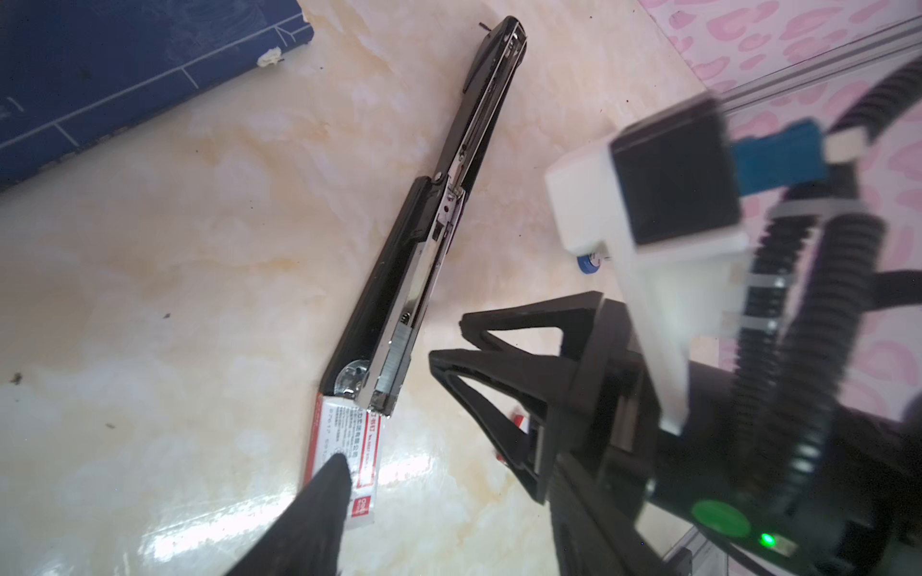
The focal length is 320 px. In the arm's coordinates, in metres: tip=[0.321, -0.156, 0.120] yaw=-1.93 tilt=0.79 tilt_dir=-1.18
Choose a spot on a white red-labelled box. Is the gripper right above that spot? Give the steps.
White red-labelled box: at (366, 438)
Where the gripper would land: (328, 390)
Gap right in the image: about 0.024 m
Gap up in the image: about -0.030 m
Image right, in the arm's axes = (cos(yaw), sin(yaw)) = (cos(-1.93), sin(-1.93)) = (-0.352, -0.936)
Image up, in the arm's axes = (-sin(yaw), cos(yaw)) = (0.936, -0.352)
Move = gap right * image right + gap up * image up = 0.024 * (-0.352, -0.936) + (-0.030) * (0.936, -0.352) = (-0.037, -0.012) m
Goal = tip + move = (0.321, -0.156) + (-0.037, -0.012) = (0.284, -0.168) m
Length of the move = sqrt((-0.037)^2 + (-0.012)^2) = 0.039 m
Lined up (within 0.02 m)? 0.039 >= 0.02, so no
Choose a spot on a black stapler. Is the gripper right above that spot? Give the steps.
Black stapler: at (429, 239)
Where the gripper would land: (328, 390)
Gap right in the image: about 0.050 m
Gap up in the image: about 0.082 m
Image right, in the arm's axes = (cos(yaw), sin(yaw)) = (cos(-1.93), sin(-1.93)) = (-0.352, -0.936)
Image up, in the arm's axes = (-sin(yaw), cos(yaw)) = (0.936, -0.352)
Move = gap right * image right + gap up * image up = 0.050 * (-0.352, -0.936) + 0.082 * (0.936, -0.352) = (0.059, -0.076) m
Goal = tip + move = (0.321, -0.156) + (0.059, -0.076) = (0.380, -0.232) m
Length of the move = sqrt(0.059^2 + (-0.076)^2) = 0.096 m
Lined up (within 0.02 m)? 0.096 >= 0.02, so no
